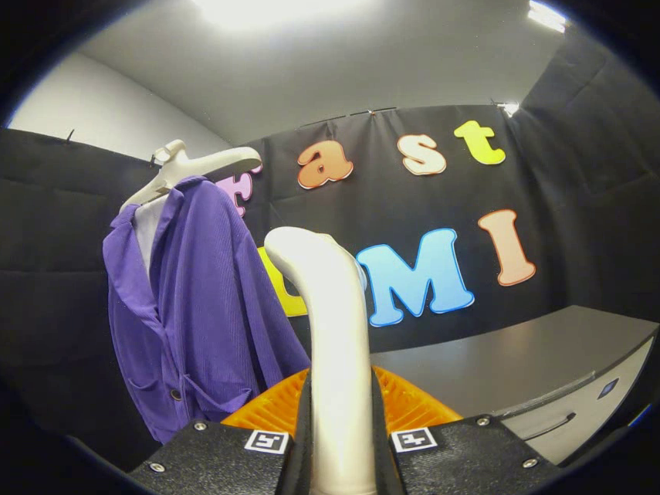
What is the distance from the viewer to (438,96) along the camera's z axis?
7.161ft

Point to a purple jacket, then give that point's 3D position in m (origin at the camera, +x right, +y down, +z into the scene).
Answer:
(200,319), at (-0.179, 0.110, 0.301)

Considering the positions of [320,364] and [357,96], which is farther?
[357,96]

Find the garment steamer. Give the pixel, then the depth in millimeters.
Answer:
(335, 334), 117 millimeters

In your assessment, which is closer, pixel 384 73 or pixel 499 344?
pixel 499 344

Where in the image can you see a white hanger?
[188,168]

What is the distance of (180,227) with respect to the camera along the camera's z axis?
345mm

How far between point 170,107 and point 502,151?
106.95 inches

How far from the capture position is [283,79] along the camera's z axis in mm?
1875

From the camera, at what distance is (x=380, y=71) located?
184.1cm

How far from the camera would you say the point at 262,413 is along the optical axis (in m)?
0.08

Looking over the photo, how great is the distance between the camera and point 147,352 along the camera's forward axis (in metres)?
0.31

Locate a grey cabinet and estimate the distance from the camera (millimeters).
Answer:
(533, 365), 238 millimeters

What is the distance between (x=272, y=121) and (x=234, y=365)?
3027 millimetres

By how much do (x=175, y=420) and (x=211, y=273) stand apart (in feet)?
1.01

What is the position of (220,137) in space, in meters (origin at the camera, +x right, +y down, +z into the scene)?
(-1.372, -1.581, 2.674)

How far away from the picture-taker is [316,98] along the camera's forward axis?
89.11 inches

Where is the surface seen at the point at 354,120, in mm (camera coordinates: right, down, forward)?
(107, -673, 1022)

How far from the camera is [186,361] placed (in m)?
0.27

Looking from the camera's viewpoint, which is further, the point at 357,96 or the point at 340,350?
the point at 357,96

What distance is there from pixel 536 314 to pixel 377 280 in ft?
1.93
